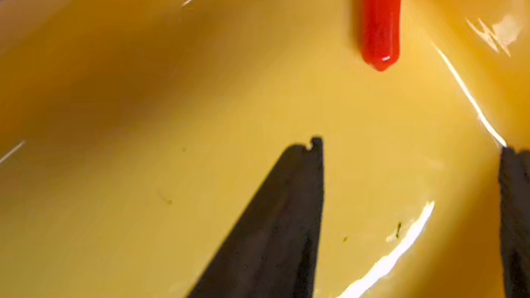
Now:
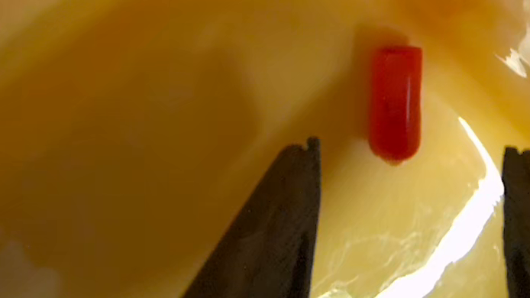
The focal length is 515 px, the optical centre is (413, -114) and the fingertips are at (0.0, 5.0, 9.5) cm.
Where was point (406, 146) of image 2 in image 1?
[389, 56]
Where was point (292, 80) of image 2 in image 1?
[307, 2]
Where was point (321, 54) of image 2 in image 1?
out of view
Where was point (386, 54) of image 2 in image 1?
out of view
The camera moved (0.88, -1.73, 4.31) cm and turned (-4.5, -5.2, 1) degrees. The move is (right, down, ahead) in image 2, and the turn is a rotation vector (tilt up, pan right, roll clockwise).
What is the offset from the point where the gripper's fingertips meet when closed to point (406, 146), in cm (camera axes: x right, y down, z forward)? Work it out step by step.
Same point in image 1: (389, 56)
Lens distortion: small
Corrected for the turn = (389, 56) rotated by (4.5, 5.2, -1) degrees = (438, 12)
Shift in y = 12 - 146 = -134 px
Pixels from centre = 12 - (-114) = 126 px
Depth = (focal length * move down - pixels from centre * move ahead) / shift = (515 * (-1.73) - 126 * 4.31) / (-134) = (-890.95 - 543.06) / (-134) = -1434.01 / (-134) = 10.7 cm
Right of the camera: about -0.1 cm
Down from the camera: about 5.1 cm
From the fingertips = (right, down, depth) - fingertips = (-0.1, 5.1, 10.7) - (0.0, 5.0, 9.5) = (-0.1, 0.1, 1.2) cm
Between the fingers? maybe
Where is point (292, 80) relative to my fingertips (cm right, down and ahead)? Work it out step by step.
Same point in image 1: (307, 2)
Lens distortion: small
Corrected for the turn = (307, 2) rotated by (4.5, 5.2, -1) degrees = (358, -40)
Shift in y = -40 - 80 = -120 px
Pixels from centre = -40 - (-114) = 74 px
Depth = (focal length * move down - pixels from centre * move ahead) / shift = (515 * (-1.73) - 74 * 4.31) / (-120) = (-890.95 - 318.94) / (-120) = -1209.89 / (-120) = 10.1 cm
Right of the camera: about -2.4 cm
Down from the camera: about 3.6 cm
From the fingertips = (right, down, depth) - fingertips = (-2.4, 3.6, 10.1) - (0.0, 5.0, 9.5) = (-2.4, -1.4, 0.6) cm
Between the fingers? maybe
